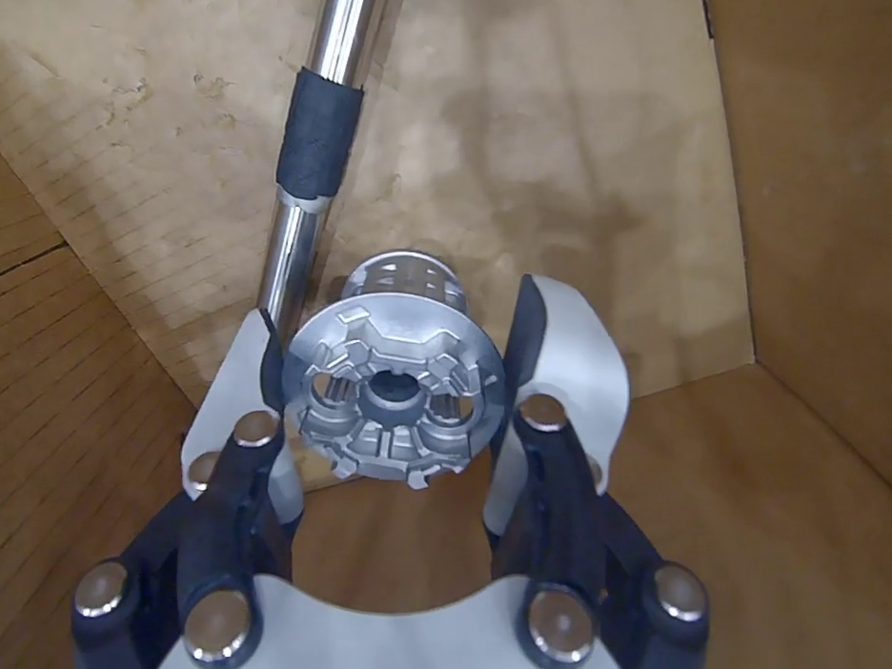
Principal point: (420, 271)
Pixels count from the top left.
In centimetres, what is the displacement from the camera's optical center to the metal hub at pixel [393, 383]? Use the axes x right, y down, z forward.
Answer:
[-0.3, 2.3, 12.3]
